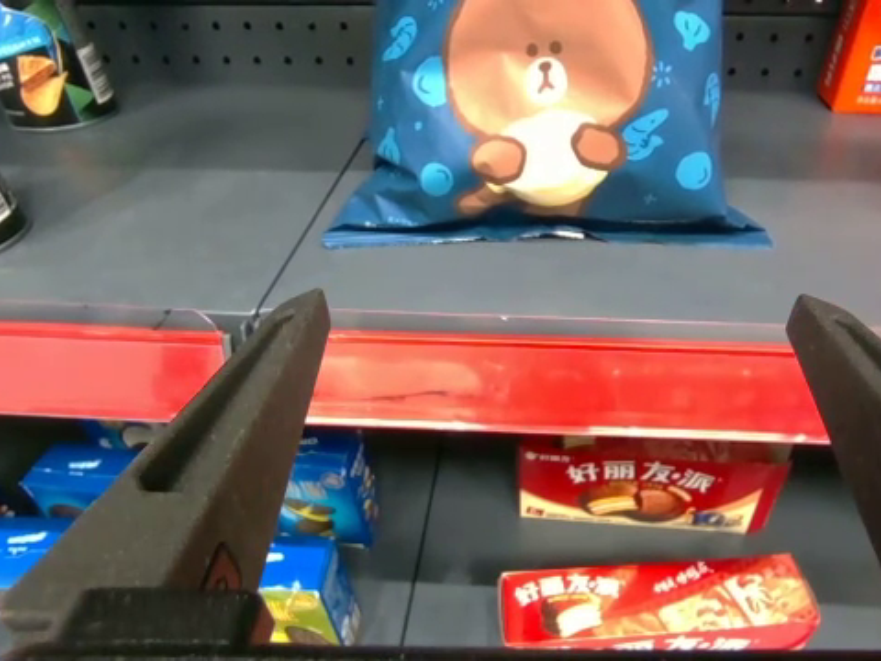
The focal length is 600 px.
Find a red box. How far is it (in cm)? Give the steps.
Position in the image: (709, 604)
Edge pixels: (500, 602), (815, 602)
Apparent span = 815 - 500 = 315 px
Real span ~ 25.2 cm
Distance from the camera = focal length * real span / apparent span = 600 * 25.2 / 315 = 48.0 cm
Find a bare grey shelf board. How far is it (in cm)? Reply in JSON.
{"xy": [483, 542], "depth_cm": 61.5}
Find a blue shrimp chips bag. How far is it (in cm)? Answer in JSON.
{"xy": [546, 127], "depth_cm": 26.0}
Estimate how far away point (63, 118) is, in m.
0.401
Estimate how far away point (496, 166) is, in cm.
26.4
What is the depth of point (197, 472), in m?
0.077
